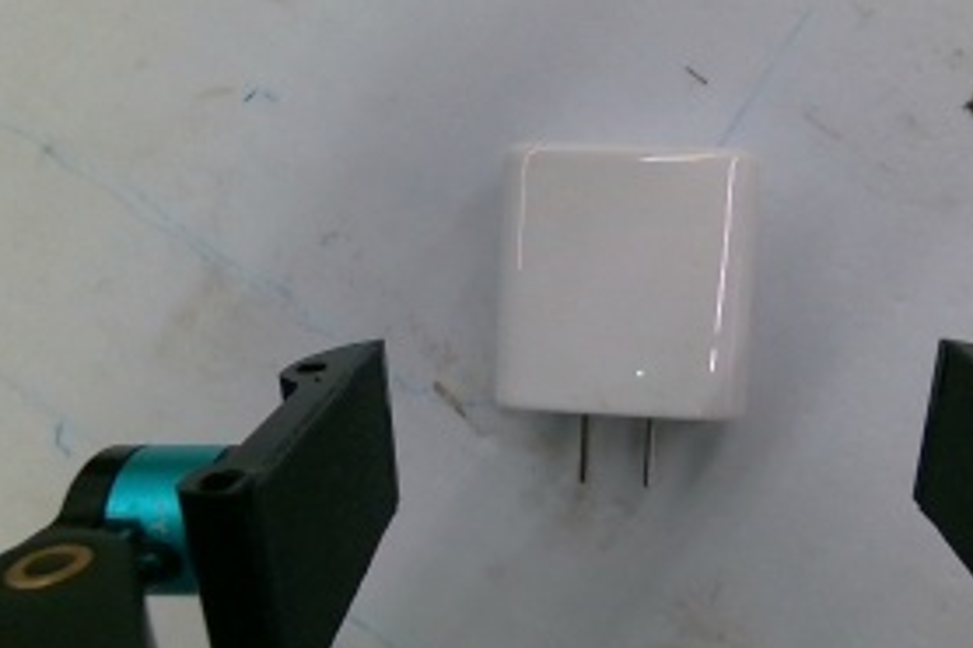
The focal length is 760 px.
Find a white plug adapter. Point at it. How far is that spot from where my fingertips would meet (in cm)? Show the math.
Where the fingertips would meet: at (656, 432), depth ≈ 11.4 cm
White plug adapter: at (631, 278), depth ≈ 13.8 cm
Ahead = object depth − fingertip depth = 13.8 − 11.4 = 2.4 cm
Right of the fingertips ≈ -0.2 cm
Down from the fingertips ≈ -2.6 cm
Total distance = √(ahead² + right² + down²) = √(2.4² + (-0.2)² + (-2.6)²) = 3.5 cm
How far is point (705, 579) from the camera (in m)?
0.167
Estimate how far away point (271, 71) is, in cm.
16.6
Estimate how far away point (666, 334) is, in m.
0.137
